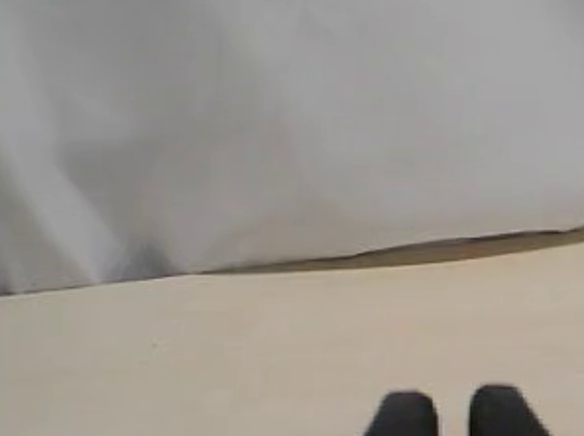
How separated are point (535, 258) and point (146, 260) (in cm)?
30.0

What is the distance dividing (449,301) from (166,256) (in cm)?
23.6

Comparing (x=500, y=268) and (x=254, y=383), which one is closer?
(x=254, y=383)

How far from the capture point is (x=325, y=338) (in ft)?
2.07

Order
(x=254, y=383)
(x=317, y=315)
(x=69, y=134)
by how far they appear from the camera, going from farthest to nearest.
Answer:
(x=69, y=134), (x=317, y=315), (x=254, y=383)

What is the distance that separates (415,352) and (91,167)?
29.3cm

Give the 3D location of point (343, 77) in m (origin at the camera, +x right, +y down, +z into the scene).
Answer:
(0.035, -0.096, 0.661)

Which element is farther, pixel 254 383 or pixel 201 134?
pixel 201 134

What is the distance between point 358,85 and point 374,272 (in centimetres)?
13.9

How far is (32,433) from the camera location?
0.60 meters

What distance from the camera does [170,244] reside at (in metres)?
0.76

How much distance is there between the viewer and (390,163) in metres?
0.68

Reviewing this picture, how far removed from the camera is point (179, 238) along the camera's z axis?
29.52 inches

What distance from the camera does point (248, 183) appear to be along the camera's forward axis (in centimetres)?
71.1

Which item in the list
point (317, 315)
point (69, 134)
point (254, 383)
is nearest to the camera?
point (254, 383)

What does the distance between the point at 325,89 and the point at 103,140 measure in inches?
6.77

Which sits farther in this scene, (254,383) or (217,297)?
(217,297)

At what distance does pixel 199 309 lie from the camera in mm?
710

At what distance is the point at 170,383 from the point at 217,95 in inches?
7.99

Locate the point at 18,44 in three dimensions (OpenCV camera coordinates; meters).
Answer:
(-0.188, -0.121, 0.712)

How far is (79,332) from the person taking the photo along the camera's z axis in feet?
2.35

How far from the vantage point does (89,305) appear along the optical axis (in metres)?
0.76

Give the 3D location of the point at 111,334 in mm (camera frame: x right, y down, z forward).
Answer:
(-125, 82, 702)
